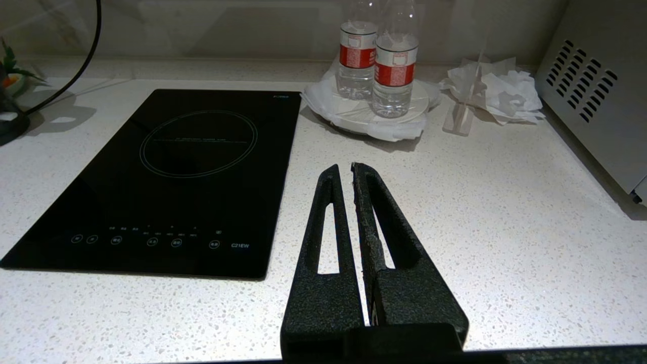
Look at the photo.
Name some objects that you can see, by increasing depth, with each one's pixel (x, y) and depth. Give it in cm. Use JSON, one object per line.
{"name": "black induction cooktop", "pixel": [192, 183], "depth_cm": 47.0}
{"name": "clear plastic water bottle", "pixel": [397, 40], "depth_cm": 47.2}
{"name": "silver microwave oven", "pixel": [592, 72], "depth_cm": 50.2}
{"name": "white plate", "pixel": [355, 115], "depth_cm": 55.4}
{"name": "clear plastic water bottle", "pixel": [355, 74], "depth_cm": 56.7}
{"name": "crumpled white tissue", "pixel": [321, 97], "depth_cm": 57.8}
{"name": "crumpled white tissue", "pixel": [509, 95], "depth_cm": 58.5}

